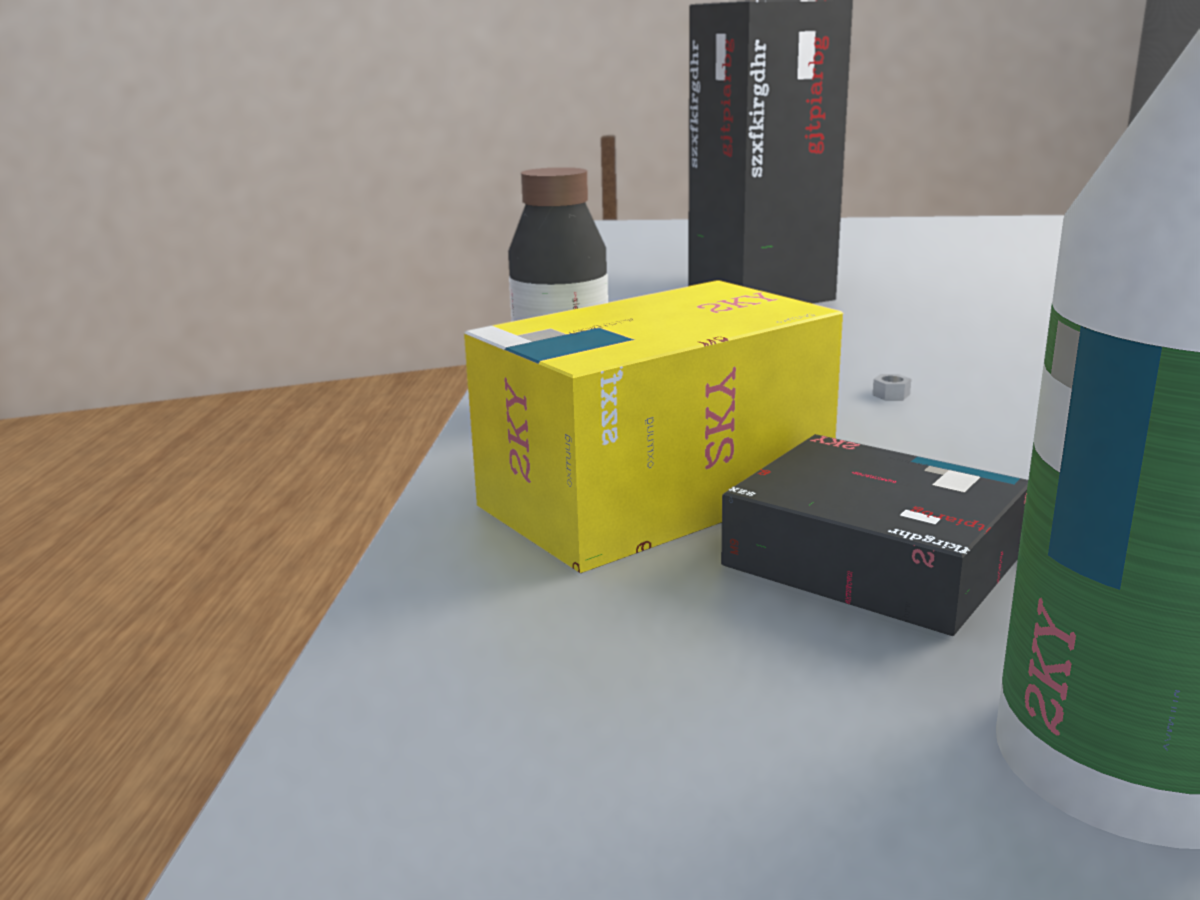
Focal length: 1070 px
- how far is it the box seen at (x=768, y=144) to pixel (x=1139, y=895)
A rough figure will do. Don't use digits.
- twenty inches
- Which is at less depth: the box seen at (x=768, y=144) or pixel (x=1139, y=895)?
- pixel (x=1139, y=895)
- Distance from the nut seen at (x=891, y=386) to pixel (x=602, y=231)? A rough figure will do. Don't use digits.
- twenty inches
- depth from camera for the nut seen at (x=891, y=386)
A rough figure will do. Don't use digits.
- twenty-one inches
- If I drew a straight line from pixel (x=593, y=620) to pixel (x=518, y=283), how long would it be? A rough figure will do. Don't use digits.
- eight inches
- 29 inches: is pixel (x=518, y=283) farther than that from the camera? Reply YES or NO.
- NO
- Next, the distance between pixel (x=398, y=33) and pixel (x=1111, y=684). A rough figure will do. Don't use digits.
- one hundred eighteen inches
